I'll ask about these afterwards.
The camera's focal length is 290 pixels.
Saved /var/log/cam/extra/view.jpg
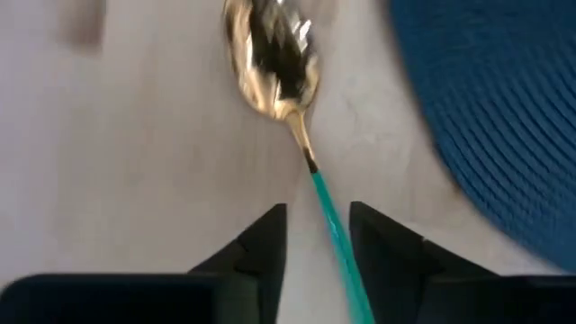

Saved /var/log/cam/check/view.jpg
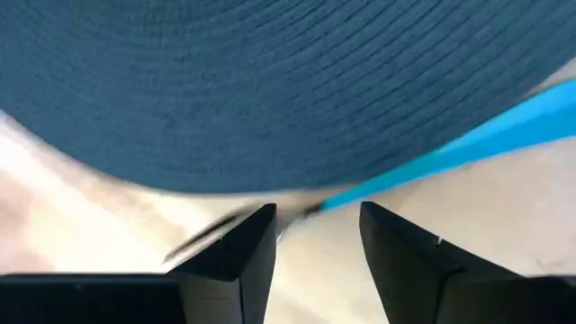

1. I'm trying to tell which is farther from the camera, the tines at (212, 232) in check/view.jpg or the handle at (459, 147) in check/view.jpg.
the tines
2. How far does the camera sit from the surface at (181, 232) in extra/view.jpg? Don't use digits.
thirteen centimetres
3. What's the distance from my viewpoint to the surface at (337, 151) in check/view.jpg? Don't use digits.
eleven centimetres
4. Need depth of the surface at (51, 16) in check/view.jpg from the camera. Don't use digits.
fourteen centimetres
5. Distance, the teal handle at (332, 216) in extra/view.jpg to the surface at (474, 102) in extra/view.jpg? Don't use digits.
eight centimetres
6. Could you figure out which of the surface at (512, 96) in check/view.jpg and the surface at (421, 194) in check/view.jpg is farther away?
the surface at (421, 194) in check/view.jpg
